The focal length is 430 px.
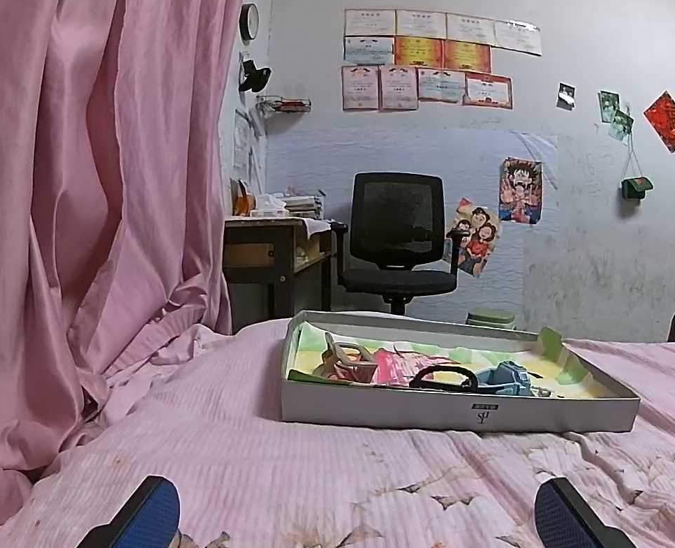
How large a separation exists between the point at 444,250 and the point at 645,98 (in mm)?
1757

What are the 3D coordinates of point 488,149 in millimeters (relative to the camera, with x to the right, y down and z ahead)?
(815, -720, 2215)

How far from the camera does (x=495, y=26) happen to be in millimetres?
2136

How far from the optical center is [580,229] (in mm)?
2194

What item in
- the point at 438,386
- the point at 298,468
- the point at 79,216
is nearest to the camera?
the point at 298,468

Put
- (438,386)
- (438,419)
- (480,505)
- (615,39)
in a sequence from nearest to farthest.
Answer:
1. (480,505)
2. (438,419)
3. (438,386)
4. (615,39)

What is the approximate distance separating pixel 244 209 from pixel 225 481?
65.87 inches

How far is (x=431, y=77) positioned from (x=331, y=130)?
639 mm

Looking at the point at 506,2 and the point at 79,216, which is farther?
the point at 506,2

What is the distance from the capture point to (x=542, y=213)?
7.268 feet

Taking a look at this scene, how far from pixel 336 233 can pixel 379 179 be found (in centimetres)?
41.9

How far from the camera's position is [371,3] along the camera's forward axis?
2197 millimetres

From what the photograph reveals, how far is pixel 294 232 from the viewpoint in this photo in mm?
1189

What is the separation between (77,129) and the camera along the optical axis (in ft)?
1.682

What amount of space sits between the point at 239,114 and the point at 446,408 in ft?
5.985

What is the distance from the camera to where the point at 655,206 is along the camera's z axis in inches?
83.30

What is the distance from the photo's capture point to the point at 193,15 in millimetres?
910

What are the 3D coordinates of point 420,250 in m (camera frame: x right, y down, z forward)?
(0.404, -0.122, 2.089)

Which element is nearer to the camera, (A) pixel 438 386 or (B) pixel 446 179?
(A) pixel 438 386

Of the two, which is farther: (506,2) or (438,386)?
(506,2)

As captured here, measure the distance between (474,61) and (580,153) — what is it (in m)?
0.798

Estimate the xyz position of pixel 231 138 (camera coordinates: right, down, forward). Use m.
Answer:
(-0.456, -0.601, 1.772)

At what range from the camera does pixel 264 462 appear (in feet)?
0.768
